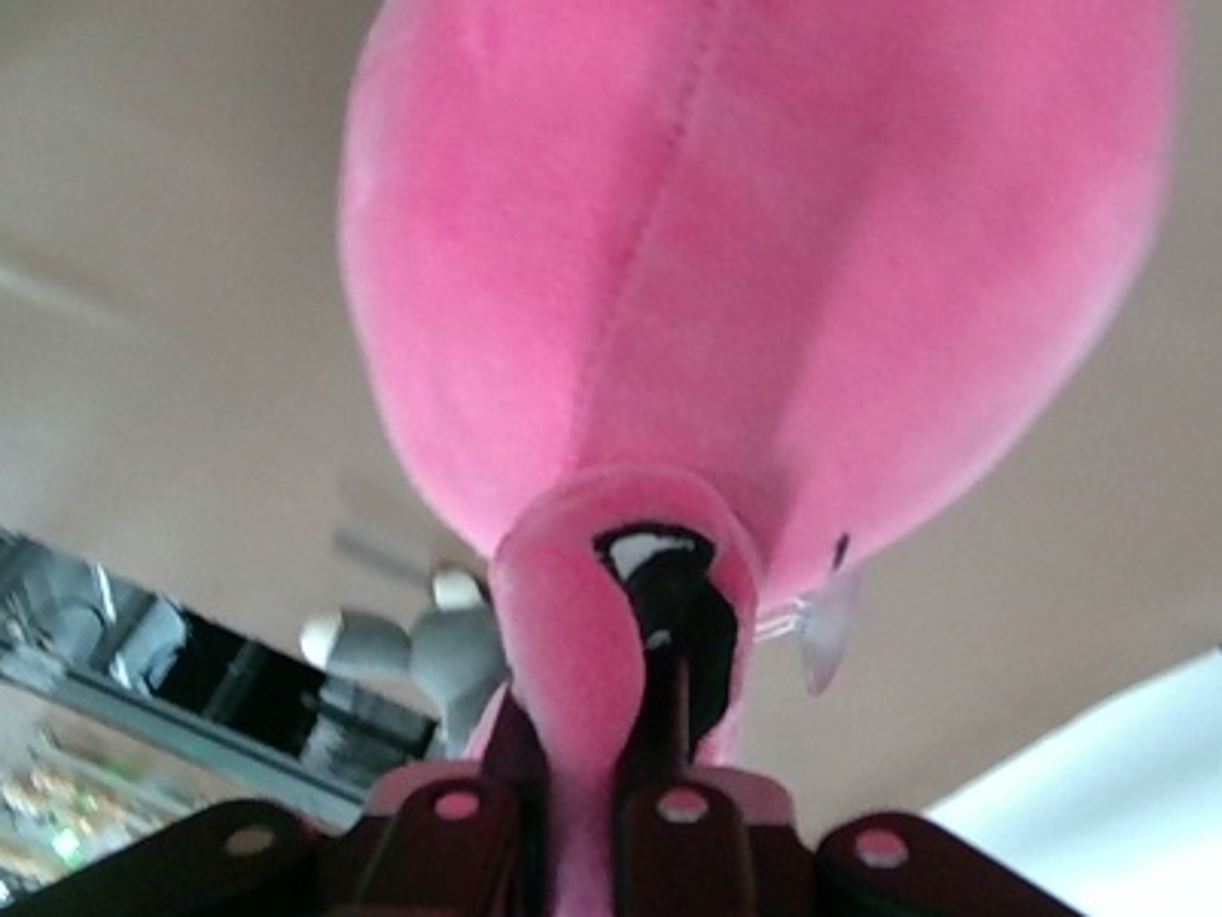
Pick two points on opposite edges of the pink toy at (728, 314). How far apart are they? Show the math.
True size ≈ 11.4 cm
Edges: (368, 46), (964, 490)
Size in the image = sqrt((964 - 368)^2 + (490 - 46)^2) = 743 px
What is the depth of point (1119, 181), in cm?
17.7
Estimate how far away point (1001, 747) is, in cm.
101.6
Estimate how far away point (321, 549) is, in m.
1.157
